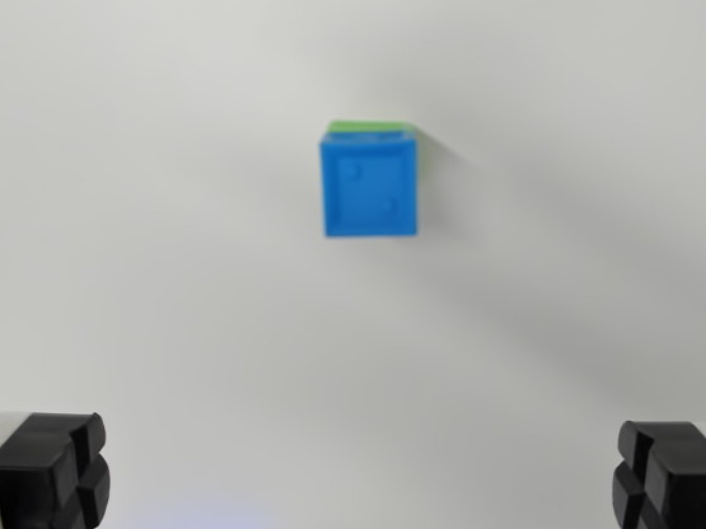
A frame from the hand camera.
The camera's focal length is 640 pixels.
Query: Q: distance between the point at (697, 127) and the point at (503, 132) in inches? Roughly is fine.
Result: 5 inches
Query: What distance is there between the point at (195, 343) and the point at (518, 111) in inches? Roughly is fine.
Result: 12 inches
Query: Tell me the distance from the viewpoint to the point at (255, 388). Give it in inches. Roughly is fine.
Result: 21 inches
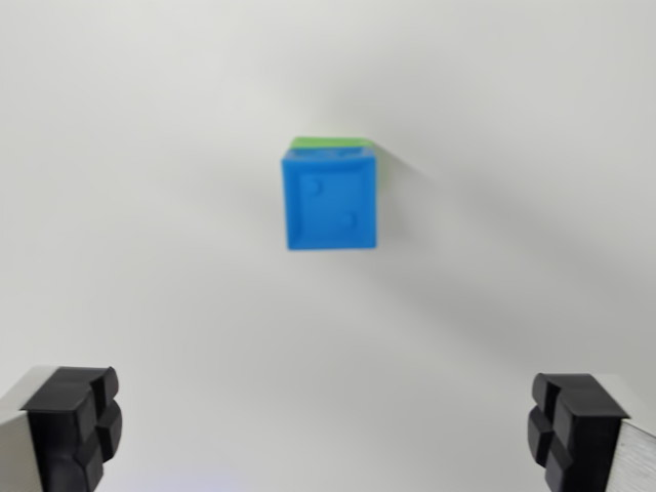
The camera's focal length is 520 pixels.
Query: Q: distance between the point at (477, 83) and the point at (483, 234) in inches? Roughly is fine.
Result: 5 inches
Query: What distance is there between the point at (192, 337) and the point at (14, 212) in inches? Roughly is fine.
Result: 7 inches
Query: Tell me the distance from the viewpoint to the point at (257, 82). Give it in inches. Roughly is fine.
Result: 15 inches
